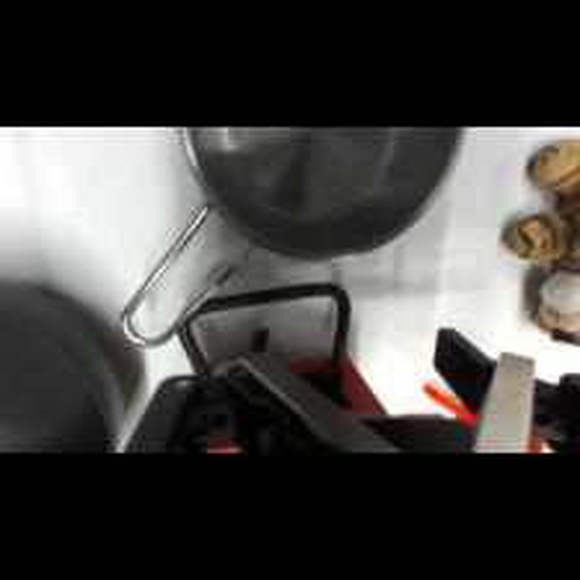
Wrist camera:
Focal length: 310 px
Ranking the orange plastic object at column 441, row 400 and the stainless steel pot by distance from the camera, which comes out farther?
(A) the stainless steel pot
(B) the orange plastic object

(B) the orange plastic object

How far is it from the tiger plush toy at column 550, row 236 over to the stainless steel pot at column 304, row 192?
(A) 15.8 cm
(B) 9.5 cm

(A) 15.8 cm

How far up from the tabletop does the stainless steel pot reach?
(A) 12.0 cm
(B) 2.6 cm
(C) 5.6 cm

(C) 5.6 cm

